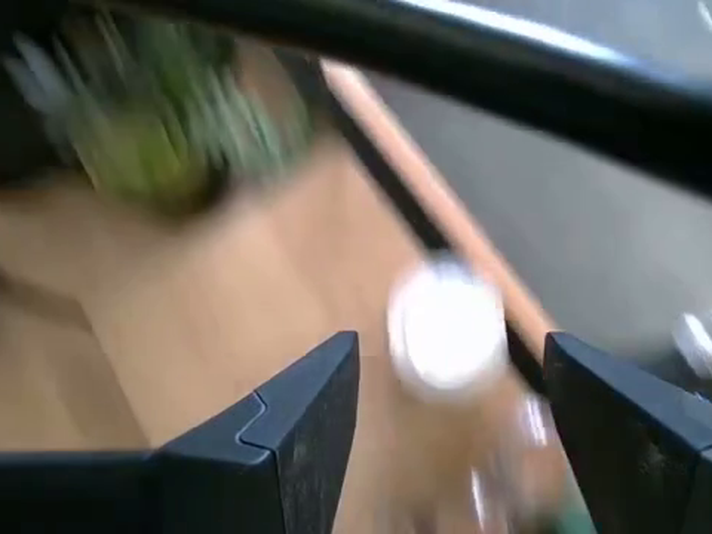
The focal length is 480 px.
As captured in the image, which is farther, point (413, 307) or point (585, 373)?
point (413, 307)

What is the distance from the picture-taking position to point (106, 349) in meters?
0.31

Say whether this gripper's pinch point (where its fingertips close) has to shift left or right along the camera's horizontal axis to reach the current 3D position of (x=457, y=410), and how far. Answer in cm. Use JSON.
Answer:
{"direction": "right", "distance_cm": 3.5}

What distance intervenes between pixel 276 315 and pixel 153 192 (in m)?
0.11

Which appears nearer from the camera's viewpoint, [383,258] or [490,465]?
[490,465]

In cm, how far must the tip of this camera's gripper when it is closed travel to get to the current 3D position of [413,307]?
7.0

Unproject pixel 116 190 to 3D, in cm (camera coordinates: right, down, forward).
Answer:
(-14.5, -4.7, 30.9)

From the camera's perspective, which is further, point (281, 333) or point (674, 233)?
point (674, 233)

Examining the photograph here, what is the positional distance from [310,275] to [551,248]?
0.91 meters

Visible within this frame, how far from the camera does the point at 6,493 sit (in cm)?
3.8

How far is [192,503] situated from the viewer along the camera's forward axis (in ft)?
0.14

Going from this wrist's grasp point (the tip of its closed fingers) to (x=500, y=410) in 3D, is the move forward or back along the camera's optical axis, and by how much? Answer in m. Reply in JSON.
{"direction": "forward", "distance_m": 0.153}

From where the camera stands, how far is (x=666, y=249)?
1.06 meters

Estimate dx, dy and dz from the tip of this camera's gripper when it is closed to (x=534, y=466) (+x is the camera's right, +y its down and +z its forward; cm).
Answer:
(6.4, 7.7, 11.5)

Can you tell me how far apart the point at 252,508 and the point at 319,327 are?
0.780 ft

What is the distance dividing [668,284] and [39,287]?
1152 millimetres

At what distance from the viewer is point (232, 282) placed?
30.7 centimetres

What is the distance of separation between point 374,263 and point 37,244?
268mm

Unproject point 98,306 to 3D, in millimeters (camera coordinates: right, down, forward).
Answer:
(-159, 25, 317)

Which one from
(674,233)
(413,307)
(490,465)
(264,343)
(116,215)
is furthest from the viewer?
(674,233)

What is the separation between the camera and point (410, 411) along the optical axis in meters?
0.27

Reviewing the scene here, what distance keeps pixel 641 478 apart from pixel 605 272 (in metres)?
1.12

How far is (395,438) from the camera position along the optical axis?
266mm

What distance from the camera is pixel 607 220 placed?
1090 millimetres

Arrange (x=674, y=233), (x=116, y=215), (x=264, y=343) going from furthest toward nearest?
1. (x=674, y=233)
2. (x=116, y=215)
3. (x=264, y=343)

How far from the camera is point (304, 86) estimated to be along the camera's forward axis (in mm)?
373

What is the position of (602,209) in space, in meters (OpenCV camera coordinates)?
(0.595, -0.138, 1.099)
